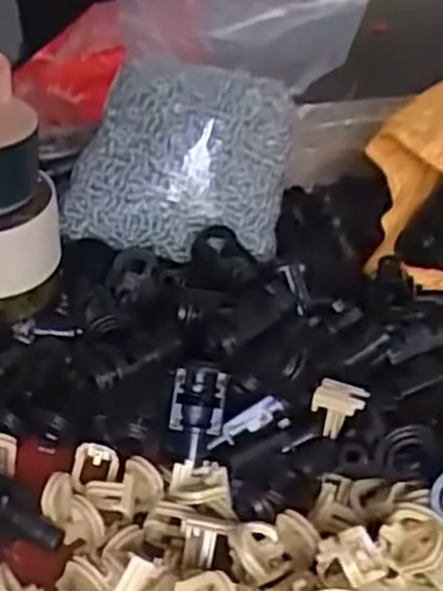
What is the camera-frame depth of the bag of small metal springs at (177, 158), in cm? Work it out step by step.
Edge pixels: (75, 163), (282, 197)
Physical span across the line of sight: about 12.6 cm
Span in the image = sqrt((282 - 75)^2 + (197 - 163)^2) = 210 px
Focal length: about 770 px
Depth = focal length * physical span / span in the image = 770 * 12.6 / 210 = 46.2 cm
